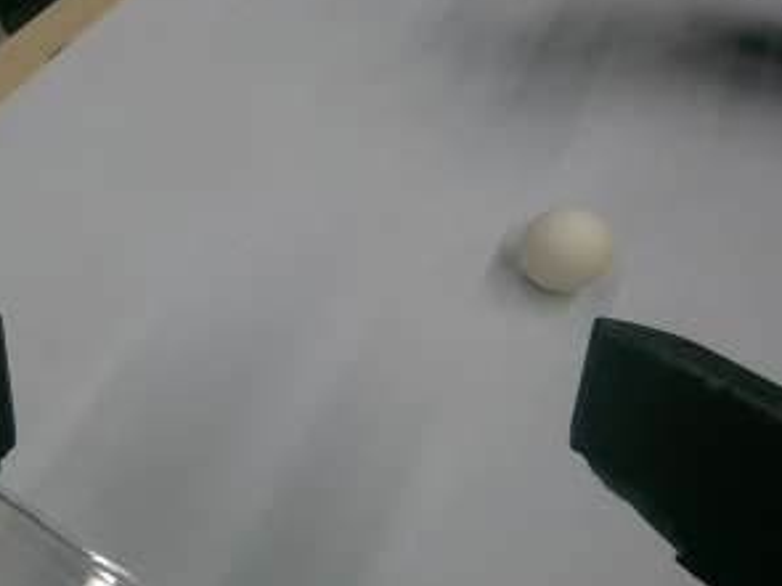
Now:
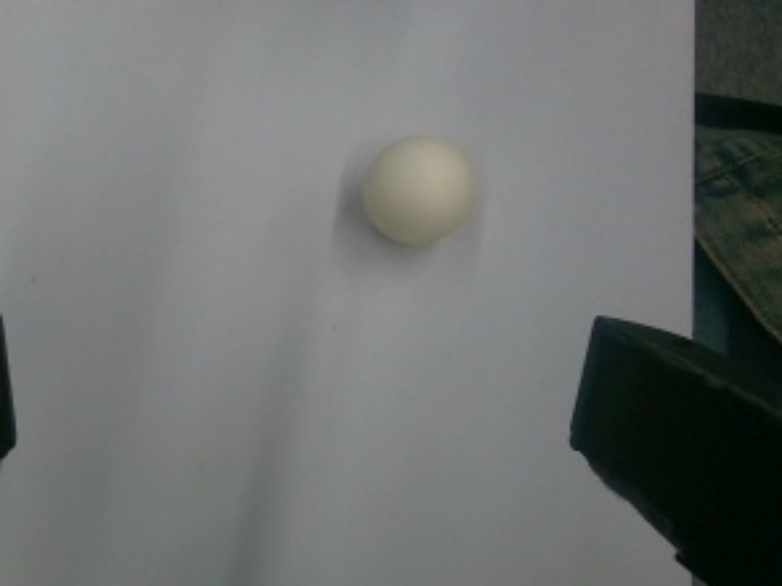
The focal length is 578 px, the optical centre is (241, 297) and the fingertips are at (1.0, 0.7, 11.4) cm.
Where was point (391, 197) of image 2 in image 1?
[538, 249]
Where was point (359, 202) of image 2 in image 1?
[513, 257]
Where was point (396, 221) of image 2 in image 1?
[542, 268]
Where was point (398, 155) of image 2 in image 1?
[548, 219]
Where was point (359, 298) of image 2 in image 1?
[502, 328]
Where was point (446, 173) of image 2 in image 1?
[587, 233]
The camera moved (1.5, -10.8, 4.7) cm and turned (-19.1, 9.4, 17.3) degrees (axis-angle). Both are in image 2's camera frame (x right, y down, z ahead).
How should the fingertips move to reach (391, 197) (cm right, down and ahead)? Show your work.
In image 1: (538, 249)
Lens distortion: small
With the camera's turn undone = (538, 249) rotated by (19.1, -9.4, -17.3) degrees = (395, -25)
Disparity in y = -25 - 197 = -222 px
Pixels from centre = -25 - 297 = -322 px
Depth = (focal length * move down - pixels from centre * move ahead) / disparity = (578 * (-10.8) - (-322) * 4.7) / (-222) = (-6242.4 - (-1513.4)) / (-222) = -4729 / (-222) = 21.3 cm
Right of the camera = (x - centre x) * depth / focal length = (391 - 241) * 21.3 / 578 = 5.5 cm
Down from the camera = (y - centre y) * depth / focal length = (197 - 297) * 21.3 / 578 = -3.7 cm
From the fingertips = (right, down, depth) - fingertips = (5.5, -3.7, 21.3) - (1.0, 0.7, 11.4) = (4.5, -4.4, 9.9) cm
Between the fingers? no
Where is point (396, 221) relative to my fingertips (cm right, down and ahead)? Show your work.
In image 1: (542, 268)
Lens distortion: small
With the camera's turn undone = (542, 268) rotated by (19.1, -9.4, -17.3) degrees = (402, -5)
Disparity in y = -5 - 221 = -226 px
Pixels from centre = -5 - 297 = -302 px
Depth = (focal length * move down - pixels from centre * move ahead) / disparity = (578 * (-10.8) - (-302) * 4.7) / (-226) = (-6242.4 - (-1419.4)) / (-226) = -4823 / (-226) = 21.3 cm
Right of the camera = (x - centre x) * depth / focal length = (396 - 241) * 21.3 / 578 = 5.7 cm
Down from the camera = (y - centre y) * depth / focal length = (221 - 297) * 21.3 / 578 = -2.8 cm
From the fingertips = (right, down, depth) - fingertips = (5.7, -2.8, 21.3) - (1.0, 0.7, 11.4) = (4.7, -3.5, 9.9) cm
Between the fingers? no
